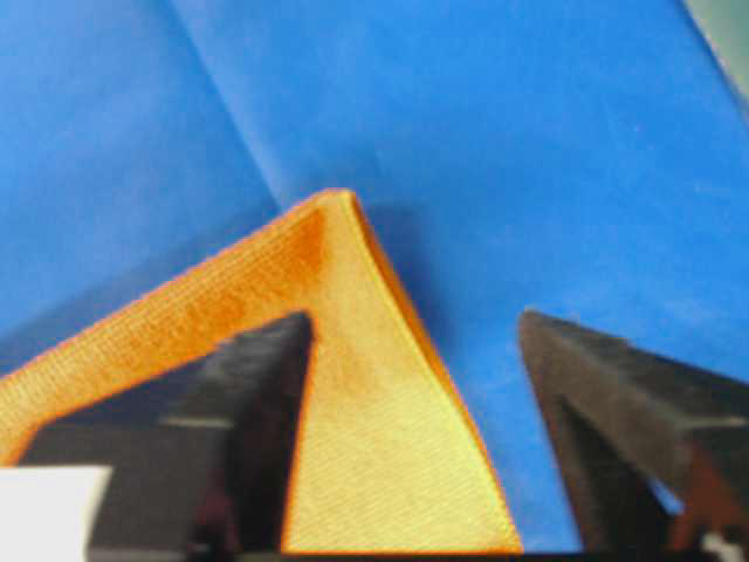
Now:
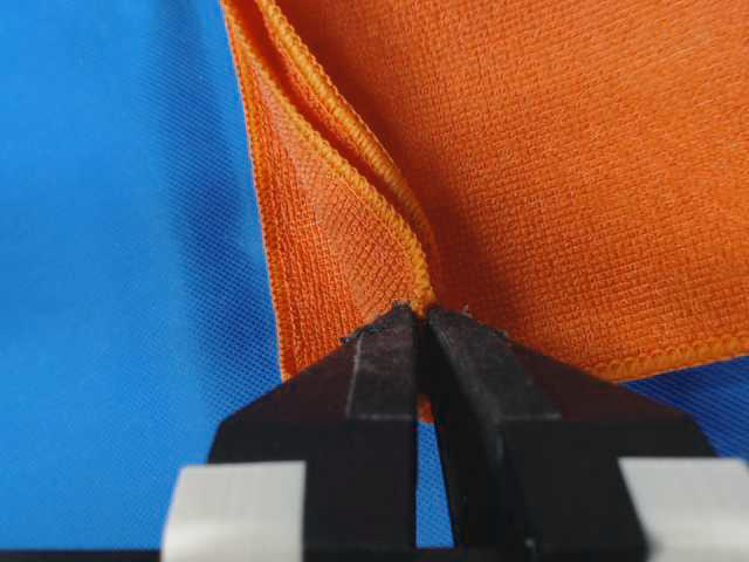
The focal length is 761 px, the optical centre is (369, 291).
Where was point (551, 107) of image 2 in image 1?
out of view
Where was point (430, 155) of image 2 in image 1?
out of view
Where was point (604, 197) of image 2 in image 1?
out of view
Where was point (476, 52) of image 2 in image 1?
out of view
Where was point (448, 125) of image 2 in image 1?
out of view
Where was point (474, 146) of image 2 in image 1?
out of view
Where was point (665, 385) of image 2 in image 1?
out of view
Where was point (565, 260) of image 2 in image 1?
out of view
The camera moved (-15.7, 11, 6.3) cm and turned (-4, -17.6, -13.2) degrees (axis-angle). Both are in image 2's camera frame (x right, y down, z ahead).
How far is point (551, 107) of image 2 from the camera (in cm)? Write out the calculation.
In image 1: out of view, so can't triangulate
Depth ≈ 18.1 cm
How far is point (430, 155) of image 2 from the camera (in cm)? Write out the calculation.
In image 1: out of view, so can't triangulate
Depth ≈ 18.3 cm
